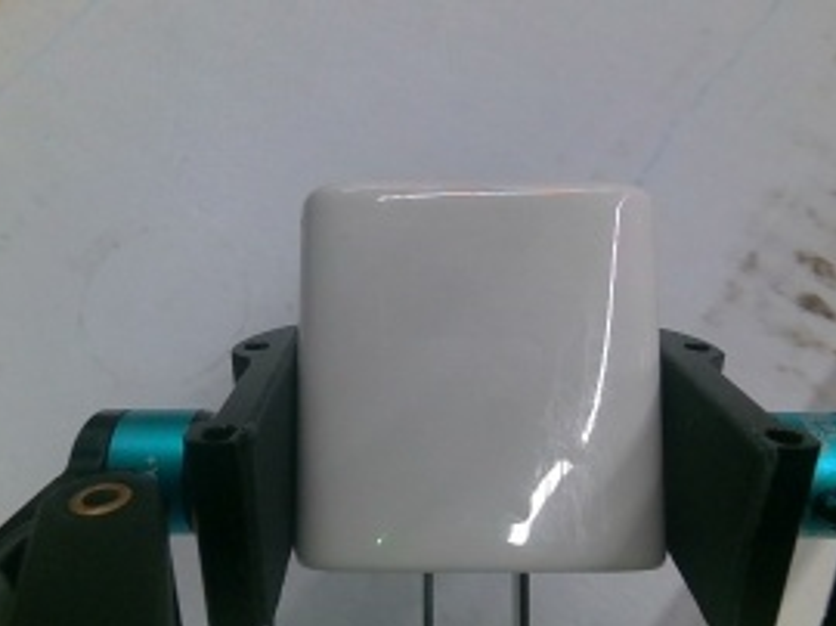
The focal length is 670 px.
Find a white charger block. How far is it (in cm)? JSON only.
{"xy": [478, 333], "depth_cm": 9.3}
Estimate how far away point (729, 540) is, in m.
0.078
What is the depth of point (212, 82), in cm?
21.2
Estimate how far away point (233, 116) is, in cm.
20.8
